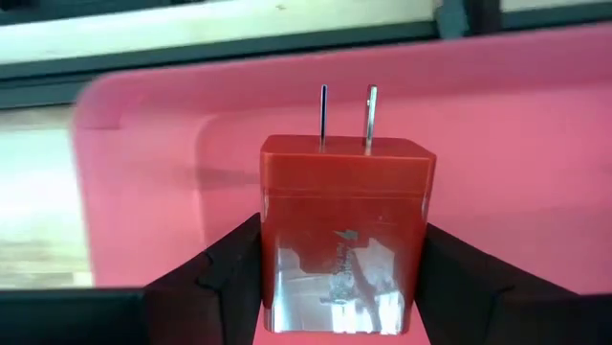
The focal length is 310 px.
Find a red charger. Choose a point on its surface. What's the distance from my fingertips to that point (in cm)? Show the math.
Where the fingertips would meet: pixel (336, 227), depth ~ 10.9 cm
Red charger: pixel (347, 183), depth ~ 7.8 cm
Forward = object depth - fingertip depth = 7.8 - 10.9 = -3.1 cm
Right of the fingertips ~ 0.0 cm
Down from the fingertips ~ -1.6 cm
Straight-line distance = sqrt(forward**2 + right**2 + down**2) = sqrt((-3.1)**2 + 0.0**2 + (-1.6)**2) = 3.5 cm
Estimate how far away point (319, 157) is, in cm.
7.6
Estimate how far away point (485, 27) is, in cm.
11.5
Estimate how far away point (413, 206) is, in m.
0.079
